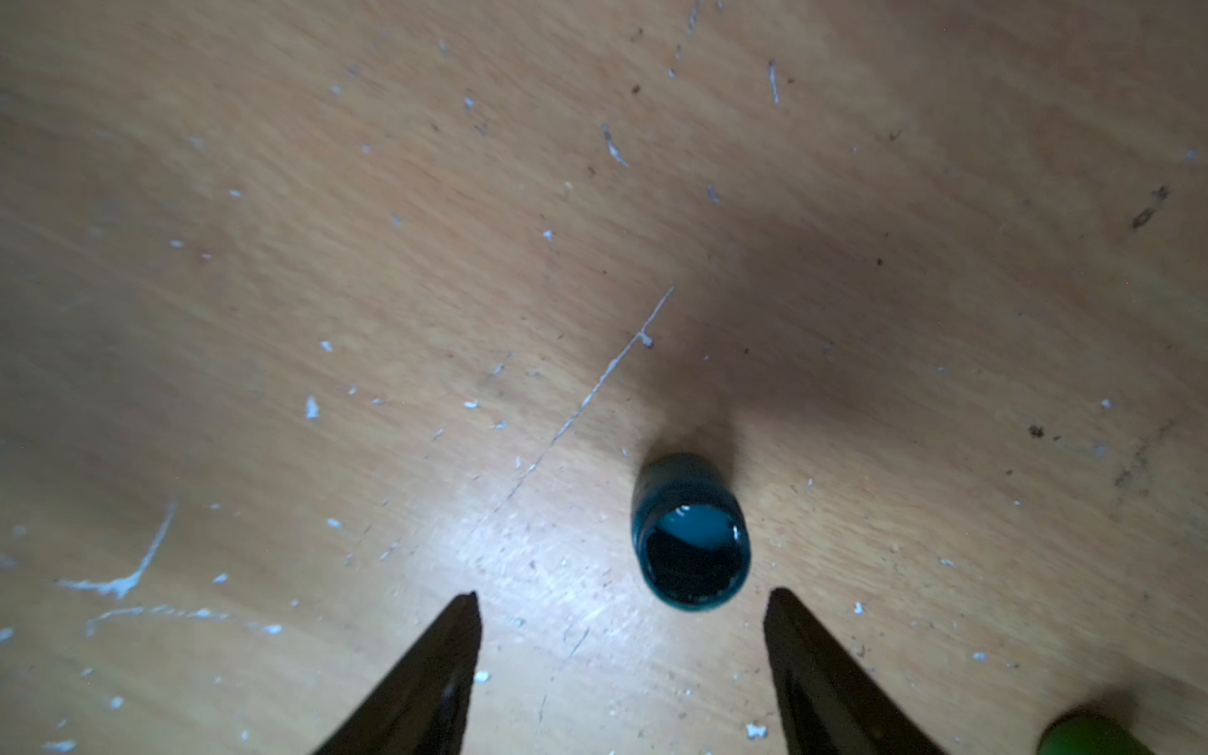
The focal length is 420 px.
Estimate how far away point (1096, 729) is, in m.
0.145
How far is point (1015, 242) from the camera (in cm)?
12.9
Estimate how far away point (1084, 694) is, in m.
0.149
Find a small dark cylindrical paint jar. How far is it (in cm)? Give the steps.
Position in the image: (689, 528)
Endpoints: (635, 547), (742, 516)
Size in the image = sqrt((742 - 635)^2 + (547 - 516)^2) = 111 px
Actual size ≈ 2.9 cm
Depth = focal length * actual size / size in the image = 420 * 2.9 / 111 = 11.0 cm
